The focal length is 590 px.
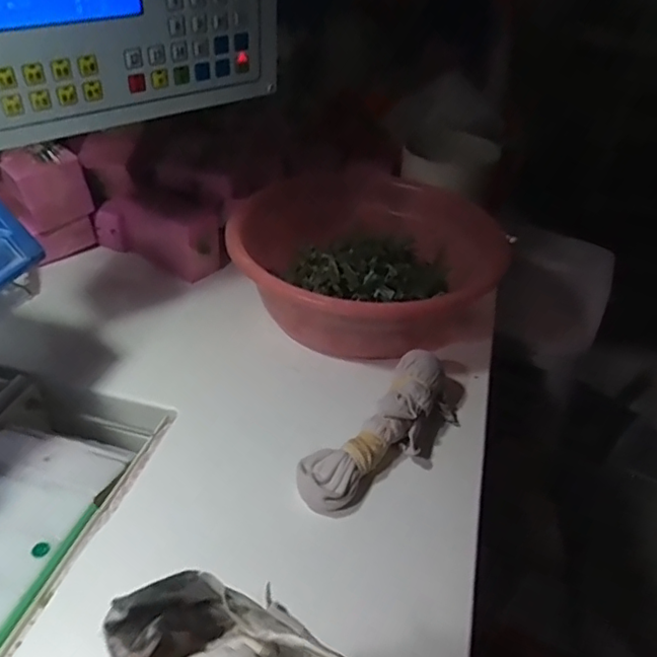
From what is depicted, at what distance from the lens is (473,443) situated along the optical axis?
494mm

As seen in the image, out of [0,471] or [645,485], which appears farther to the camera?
[645,485]

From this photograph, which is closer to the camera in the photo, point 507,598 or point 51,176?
point 51,176

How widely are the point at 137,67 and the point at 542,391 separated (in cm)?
55.4

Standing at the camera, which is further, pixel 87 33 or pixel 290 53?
pixel 290 53

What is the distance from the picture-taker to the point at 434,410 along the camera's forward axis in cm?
47.7

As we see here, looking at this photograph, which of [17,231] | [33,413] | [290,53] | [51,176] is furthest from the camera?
[290,53]

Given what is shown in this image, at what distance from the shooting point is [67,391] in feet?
1.706

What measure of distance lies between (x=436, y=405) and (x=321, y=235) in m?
0.301

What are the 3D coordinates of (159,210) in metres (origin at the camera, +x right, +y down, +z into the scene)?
(-0.190, -0.133, 0.661)

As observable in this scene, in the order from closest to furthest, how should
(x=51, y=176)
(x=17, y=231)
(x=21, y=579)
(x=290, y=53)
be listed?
(x=21, y=579), (x=17, y=231), (x=51, y=176), (x=290, y=53)

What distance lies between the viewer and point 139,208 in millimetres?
649

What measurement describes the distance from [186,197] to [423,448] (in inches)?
15.36

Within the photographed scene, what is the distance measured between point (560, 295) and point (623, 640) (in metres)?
0.578

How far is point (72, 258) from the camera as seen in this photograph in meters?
0.675

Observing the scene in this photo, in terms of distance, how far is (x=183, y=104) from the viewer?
18.32 inches

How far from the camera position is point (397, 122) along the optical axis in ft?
2.667

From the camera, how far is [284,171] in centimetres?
72.7

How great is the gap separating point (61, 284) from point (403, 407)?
0.403m

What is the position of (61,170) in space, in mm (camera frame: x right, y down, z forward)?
(-282, -167, 620)

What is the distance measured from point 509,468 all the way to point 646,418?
20.5 centimetres

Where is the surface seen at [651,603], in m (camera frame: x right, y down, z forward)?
(0.487, 0.416, 0.885)

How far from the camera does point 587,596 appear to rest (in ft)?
2.994
